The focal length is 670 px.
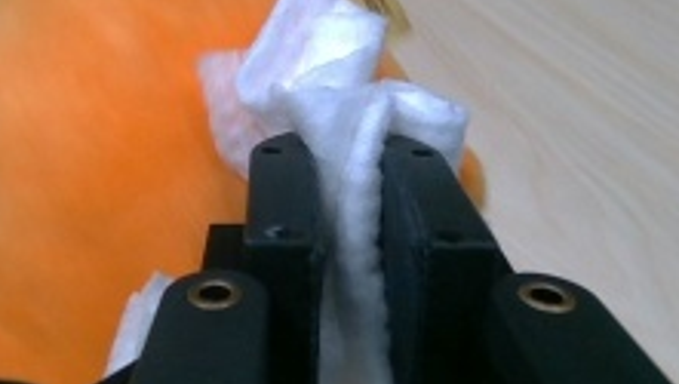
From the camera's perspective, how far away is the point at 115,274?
3.79 inches

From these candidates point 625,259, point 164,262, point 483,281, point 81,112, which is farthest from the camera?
point 625,259

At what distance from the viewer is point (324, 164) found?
0.098m

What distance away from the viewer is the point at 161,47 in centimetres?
11.1

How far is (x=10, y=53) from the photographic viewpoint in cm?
11.8

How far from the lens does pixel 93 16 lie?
0.123 metres

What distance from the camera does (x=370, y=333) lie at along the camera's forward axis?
8.9 cm

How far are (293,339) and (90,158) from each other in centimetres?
5.9

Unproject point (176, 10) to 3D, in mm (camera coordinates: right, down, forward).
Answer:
(-29, -32, 115)

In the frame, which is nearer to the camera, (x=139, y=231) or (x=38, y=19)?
(x=139, y=231)

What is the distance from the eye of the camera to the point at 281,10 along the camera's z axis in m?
0.117

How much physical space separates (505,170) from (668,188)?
0.048 m

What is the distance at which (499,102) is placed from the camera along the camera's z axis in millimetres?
235

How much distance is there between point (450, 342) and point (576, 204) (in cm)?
14.7

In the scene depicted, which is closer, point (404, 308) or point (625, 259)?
point (404, 308)

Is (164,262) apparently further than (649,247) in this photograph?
No

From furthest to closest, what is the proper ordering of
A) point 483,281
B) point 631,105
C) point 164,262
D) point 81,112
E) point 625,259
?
1. point 631,105
2. point 625,259
3. point 81,112
4. point 164,262
5. point 483,281

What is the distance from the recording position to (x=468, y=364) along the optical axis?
3.06 inches

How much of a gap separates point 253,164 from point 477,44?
183 mm

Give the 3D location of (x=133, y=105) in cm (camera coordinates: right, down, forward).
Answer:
(-3.3, -1.4, 10.5)

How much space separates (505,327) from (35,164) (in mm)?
87

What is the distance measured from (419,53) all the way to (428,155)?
160 mm

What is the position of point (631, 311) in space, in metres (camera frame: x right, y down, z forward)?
(0.078, 0.032, 0.190)
